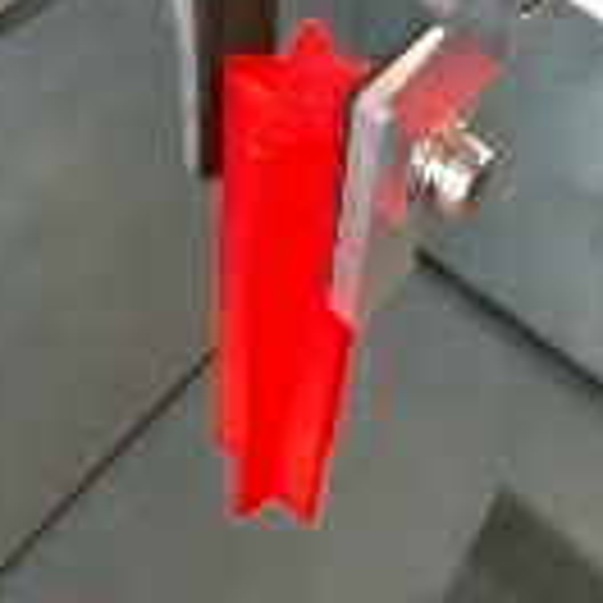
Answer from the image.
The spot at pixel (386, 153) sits eleven centimetres from the camera.
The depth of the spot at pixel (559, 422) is fifty-one centimetres.
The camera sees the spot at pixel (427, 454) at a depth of forty-nine centimetres.
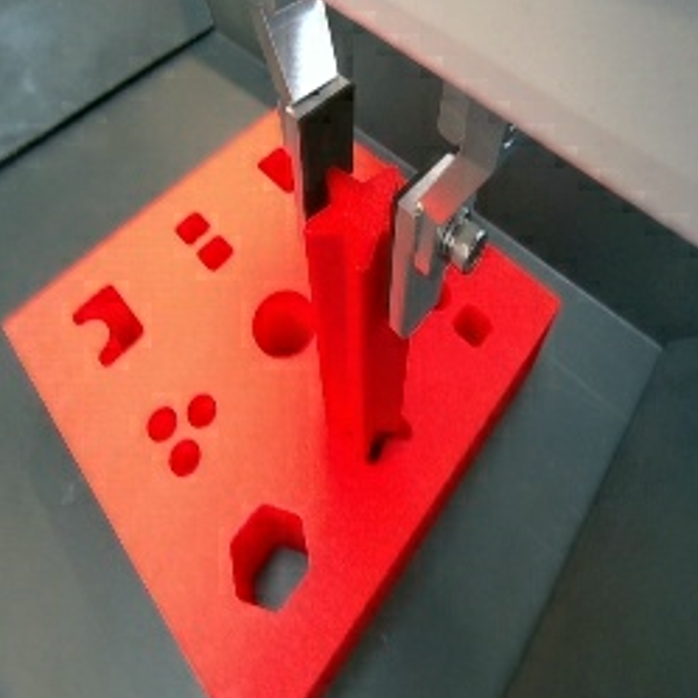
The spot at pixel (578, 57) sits six centimetres from the camera.
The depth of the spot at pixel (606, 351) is twenty-nine centimetres.
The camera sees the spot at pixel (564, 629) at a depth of twenty-one centimetres.
